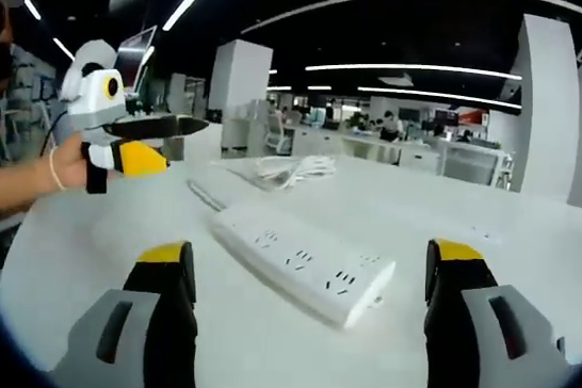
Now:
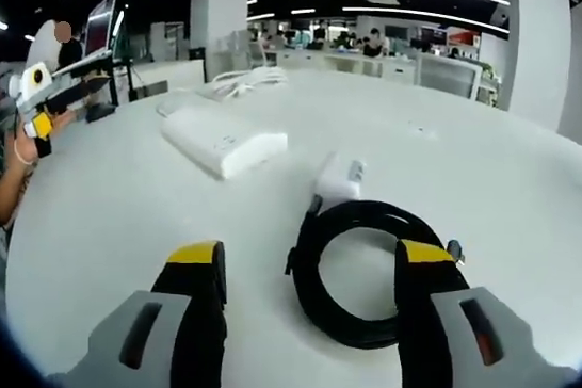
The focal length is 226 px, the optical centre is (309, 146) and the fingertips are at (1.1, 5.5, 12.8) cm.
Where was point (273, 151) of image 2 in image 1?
[383, 284]
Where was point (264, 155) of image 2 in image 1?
[378, 290]
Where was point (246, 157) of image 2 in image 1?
[367, 299]
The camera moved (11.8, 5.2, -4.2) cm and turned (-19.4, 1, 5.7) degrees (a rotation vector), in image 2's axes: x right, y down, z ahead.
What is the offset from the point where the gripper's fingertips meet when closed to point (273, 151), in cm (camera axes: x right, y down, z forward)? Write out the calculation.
In image 1: (383, 284)
Lens distortion: too large to triangulate
Depth by eye ~ 25.3 cm
Right of the camera = (x - centre x) * depth / focal length = (273 - 309) * 25.3 / 226 = -4.0 cm
Down from the camera = (y - centre y) * depth / focal length = (151 - 146) * 25.3 / 226 = 0.6 cm
Offset = (right, down, depth) - fingertips = (-4.0, 0.6, 25.3) - (1.1, 5.5, 12.8) = (-5.1, -4.9, 12.5) cm
Is that point where the fingertips would close? no
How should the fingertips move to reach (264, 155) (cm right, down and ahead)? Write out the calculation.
In image 1: (378, 290)
Lens distortion: too large to triangulate
Depth by eye ~ 24.2 cm
Right of the camera = (x - centre x) * depth / focal length = (264 - 309) * 24.2 / 226 = -4.8 cm
Down from the camera = (y - centre y) * depth / focal length = (155 - 146) * 24.2 / 226 = 1.0 cm
Offset = (right, down, depth) - fingertips = (-4.8, 1.0, 24.2) - (1.1, 5.5, 12.8) = (-5.9, -4.5, 11.4) cm
Is that point where the fingertips would close? no
